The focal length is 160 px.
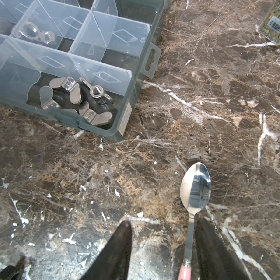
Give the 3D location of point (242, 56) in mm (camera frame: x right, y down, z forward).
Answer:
(160, -122, 224)

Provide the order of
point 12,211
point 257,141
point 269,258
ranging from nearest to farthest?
point 269,258 < point 257,141 < point 12,211

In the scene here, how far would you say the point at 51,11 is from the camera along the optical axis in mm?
226

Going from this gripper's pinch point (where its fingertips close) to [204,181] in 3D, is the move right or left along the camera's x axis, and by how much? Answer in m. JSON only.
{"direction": "right", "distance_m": 0.061}

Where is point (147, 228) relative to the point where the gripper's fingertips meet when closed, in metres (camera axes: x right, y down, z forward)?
(-0.004, 0.044, 0.087)

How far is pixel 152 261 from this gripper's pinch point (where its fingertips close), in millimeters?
107

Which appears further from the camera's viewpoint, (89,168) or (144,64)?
(89,168)

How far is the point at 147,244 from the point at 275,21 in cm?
33.4

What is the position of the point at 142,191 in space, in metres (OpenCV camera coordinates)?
(0.005, 0.058, 0.192)

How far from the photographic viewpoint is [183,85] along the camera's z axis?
0.731 feet

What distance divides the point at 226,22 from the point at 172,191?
27.3 centimetres

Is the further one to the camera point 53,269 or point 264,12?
point 264,12

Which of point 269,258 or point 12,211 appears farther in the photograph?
point 12,211

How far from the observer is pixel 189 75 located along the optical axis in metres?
0.226

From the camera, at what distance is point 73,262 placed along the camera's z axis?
0.601ft

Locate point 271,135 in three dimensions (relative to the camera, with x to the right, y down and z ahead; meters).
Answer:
(0.176, -0.006, 0.187)

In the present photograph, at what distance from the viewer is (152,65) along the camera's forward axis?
0.190 metres

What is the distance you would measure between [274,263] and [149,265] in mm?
137

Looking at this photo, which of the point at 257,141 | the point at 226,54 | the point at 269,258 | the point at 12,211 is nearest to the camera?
the point at 269,258

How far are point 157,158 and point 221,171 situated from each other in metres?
0.083

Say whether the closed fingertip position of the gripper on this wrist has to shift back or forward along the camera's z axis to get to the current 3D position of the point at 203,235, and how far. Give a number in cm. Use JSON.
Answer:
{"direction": "back", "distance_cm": 1.8}

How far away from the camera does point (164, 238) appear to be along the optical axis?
175 millimetres

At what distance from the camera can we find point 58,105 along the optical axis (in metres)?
0.221

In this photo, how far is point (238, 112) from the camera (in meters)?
0.201

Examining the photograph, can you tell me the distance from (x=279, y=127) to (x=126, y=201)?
221 mm

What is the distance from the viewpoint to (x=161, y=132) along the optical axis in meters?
0.209

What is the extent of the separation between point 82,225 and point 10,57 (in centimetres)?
20.0
